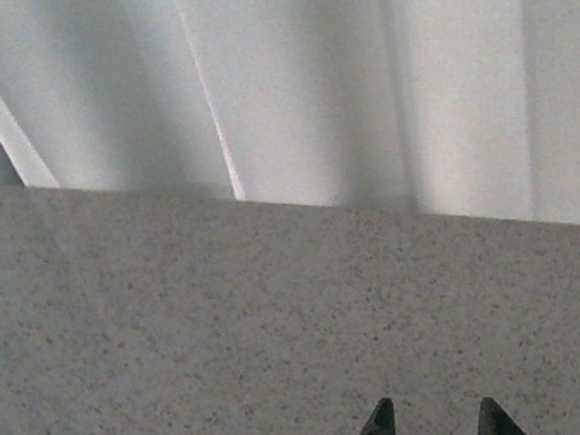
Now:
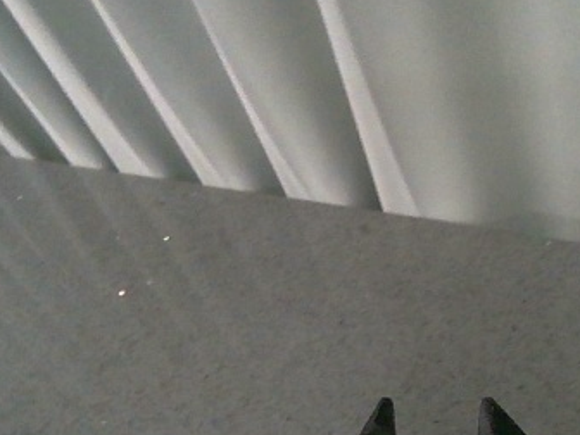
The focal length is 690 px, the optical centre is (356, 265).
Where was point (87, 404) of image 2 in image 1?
out of view
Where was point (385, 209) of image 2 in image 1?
[24, 181]
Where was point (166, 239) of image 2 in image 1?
out of view
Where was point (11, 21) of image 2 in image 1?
out of view
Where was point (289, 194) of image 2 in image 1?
out of view
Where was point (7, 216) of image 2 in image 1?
out of view
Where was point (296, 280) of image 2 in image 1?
out of view
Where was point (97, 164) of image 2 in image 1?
out of view
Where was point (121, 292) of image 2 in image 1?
out of view
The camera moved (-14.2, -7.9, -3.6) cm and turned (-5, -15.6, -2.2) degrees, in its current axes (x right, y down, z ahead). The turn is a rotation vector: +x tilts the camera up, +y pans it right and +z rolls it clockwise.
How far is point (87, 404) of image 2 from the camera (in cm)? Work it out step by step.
Match in image 1: out of view, so can't triangulate
Depth by eye: about 61.3 cm
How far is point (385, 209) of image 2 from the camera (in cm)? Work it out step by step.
Match in image 1: (24, 181)
Lens distortion: small
Without the rotation = (24, 181) rotated by (5, 15.6, 2.2) degrees = (234, 120)
Disparity in x = 234 - 385 = -151 px
Pixels from centre = 234 - 356 = -122 px
Depth = (focal length * move right - pixels from centre * move ahead) / disparity = (690 * (-14.2) - (-122) * (-3.6)) / (-151) = (-9798 - 439.2) / (-151) = -10237.2 / (-151) = 67.8 cm
